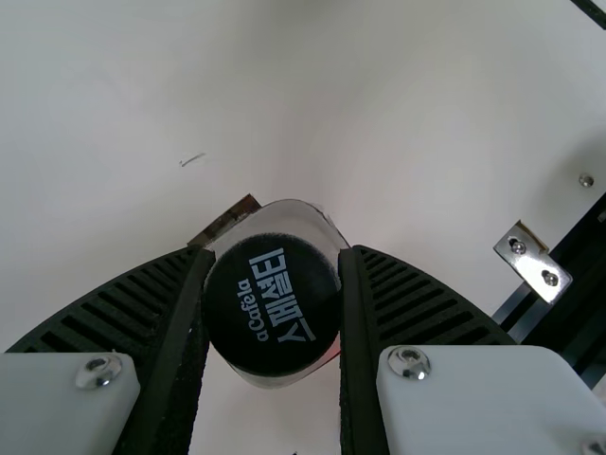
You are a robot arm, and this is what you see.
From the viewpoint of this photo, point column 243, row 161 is 13.1 inches away.
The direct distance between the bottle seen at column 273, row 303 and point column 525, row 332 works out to 12.0 inches.
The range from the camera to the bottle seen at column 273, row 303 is 4.1 inches.
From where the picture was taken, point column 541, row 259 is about 13.1 inches away.
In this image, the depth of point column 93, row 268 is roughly 12.1 inches.
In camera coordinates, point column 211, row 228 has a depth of 12.6 inches.
